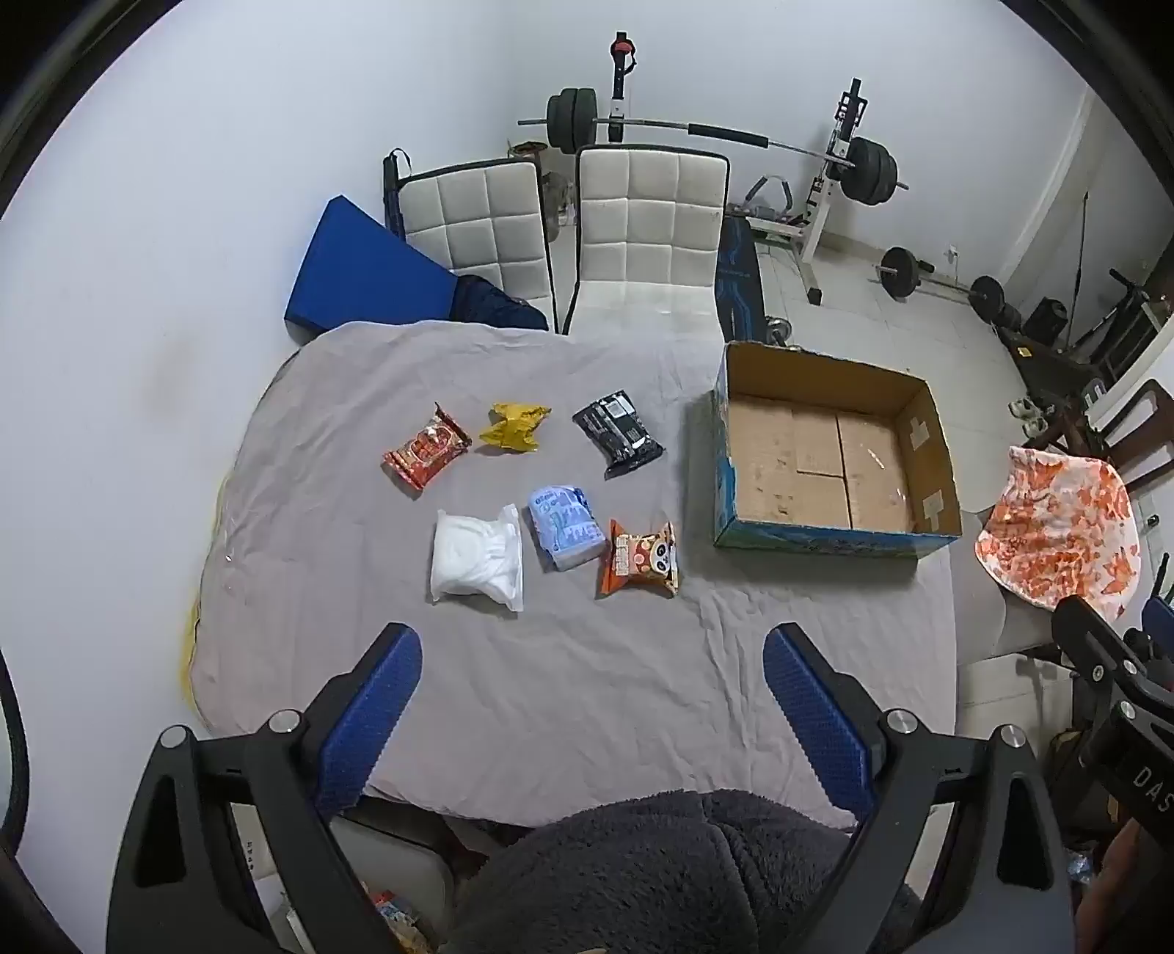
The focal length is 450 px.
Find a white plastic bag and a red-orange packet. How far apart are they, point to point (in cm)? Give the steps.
White plastic bag: at (475, 555), depth ≈ 50.4 cm
Red-orange packet: at (637, 558), depth ≈ 51.0 cm
Difference across the image ≈ 18.7 cm
Depth difference = 51.0 − 50.4 = 0.6 cm
Distance = √(difference across the image² + depth difference²) = √(18.7² + 0.6²) = 18.7 cm
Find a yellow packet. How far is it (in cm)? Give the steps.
Pixel: (511, 432)
Edge pixels: (509, 449), (519, 404)
Size in the image = √((519 − 509)² + (449 − 404)²) = 46 px
Real size ≈ 6.4 cm
Depth = focal length × real size / size in the image = 450 × 6.4 / 46 = 62.6 cm
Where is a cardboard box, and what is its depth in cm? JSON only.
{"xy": [833, 459], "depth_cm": 59.8}
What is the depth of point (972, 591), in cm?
78.8
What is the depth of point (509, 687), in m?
0.481
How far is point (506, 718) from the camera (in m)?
0.466
